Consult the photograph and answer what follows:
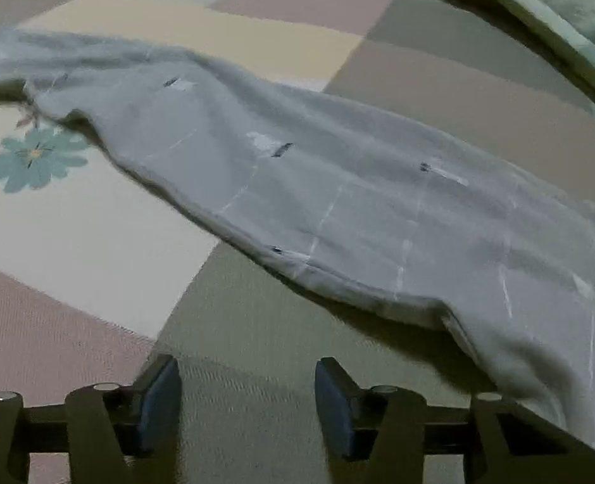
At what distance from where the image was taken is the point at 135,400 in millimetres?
85

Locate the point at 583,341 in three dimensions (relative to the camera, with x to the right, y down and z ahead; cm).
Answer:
(13.7, 4.5, 19.1)

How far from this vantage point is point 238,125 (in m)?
0.286

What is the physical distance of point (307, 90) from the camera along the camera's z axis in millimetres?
322

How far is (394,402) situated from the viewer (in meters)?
0.088

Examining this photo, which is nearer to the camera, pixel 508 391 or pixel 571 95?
pixel 508 391

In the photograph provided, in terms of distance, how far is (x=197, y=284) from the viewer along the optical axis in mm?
189

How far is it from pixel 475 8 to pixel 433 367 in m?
0.605

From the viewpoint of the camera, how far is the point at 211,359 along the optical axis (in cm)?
16.3

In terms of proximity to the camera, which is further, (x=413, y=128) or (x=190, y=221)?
(x=413, y=128)

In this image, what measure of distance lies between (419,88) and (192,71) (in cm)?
17.6

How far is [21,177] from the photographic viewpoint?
22.8 cm

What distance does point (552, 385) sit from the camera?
155mm

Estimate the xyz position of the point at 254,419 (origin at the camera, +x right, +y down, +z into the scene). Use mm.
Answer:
(-14, 59, 149)

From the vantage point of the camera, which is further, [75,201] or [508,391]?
[75,201]

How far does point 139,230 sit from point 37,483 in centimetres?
12.4

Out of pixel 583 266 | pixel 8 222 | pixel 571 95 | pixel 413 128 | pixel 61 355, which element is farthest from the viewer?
pixel 571 95

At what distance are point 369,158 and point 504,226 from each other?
0.087 metres

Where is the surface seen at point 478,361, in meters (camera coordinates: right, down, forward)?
(0.071, 0.045, 0.168)

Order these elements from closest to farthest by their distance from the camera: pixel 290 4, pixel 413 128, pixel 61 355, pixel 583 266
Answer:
1. pixel 61 355
2. pixel 583 266
3. pixel 413 128
4. pixel 290 4

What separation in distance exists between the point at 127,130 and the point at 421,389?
21.9cm

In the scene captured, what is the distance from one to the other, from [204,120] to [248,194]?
0.078 m

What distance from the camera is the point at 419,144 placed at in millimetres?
291
